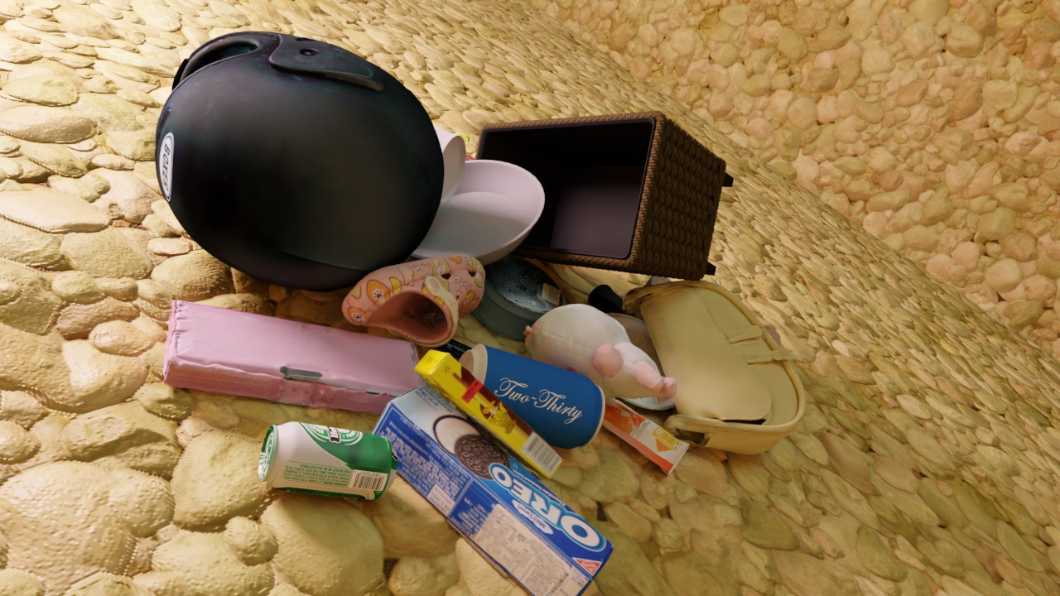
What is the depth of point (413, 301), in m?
0.755
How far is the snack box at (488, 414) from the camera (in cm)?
68.5
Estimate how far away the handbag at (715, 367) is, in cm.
95.4
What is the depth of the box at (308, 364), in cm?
69.8
